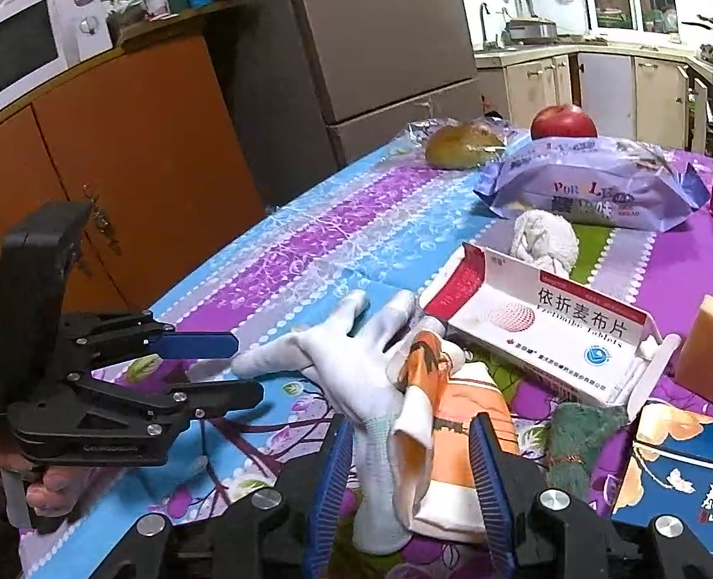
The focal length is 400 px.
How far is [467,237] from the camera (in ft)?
1.01

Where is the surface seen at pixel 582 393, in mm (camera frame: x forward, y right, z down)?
(150, 100, 45)

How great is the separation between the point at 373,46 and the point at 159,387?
76.2 centimetres

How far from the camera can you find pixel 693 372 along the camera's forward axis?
0.447 ft

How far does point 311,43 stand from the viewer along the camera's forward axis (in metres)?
0.65

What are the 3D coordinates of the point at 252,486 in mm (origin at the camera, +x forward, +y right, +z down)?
(178, -56, 98)

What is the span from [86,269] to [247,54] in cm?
58.4

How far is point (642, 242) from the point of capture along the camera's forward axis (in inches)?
9.54

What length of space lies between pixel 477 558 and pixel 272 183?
996mm

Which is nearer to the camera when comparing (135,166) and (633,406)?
(633,406)

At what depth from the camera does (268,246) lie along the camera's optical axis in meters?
0.41

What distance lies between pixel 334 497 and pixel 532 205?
10.95 inches

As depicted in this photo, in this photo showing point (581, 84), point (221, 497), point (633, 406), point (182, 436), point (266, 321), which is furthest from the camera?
point (581, 84)

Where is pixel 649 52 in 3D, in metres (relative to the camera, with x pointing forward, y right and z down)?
(1.684, 1.796, -1.630)

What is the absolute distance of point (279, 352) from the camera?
0.22 m

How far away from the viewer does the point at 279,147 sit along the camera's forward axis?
90.2 cm

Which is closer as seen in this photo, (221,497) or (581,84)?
(221,497)

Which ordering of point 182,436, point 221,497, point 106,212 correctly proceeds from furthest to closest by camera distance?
point 106,212, point 182,436, point 221,497

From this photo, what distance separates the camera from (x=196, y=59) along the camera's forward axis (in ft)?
2.32

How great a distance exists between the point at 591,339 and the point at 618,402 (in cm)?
3.7

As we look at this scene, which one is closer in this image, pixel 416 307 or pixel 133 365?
pixel 416 307

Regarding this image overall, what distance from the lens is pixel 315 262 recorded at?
1.110 feet

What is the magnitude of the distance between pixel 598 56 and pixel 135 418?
9.730ft
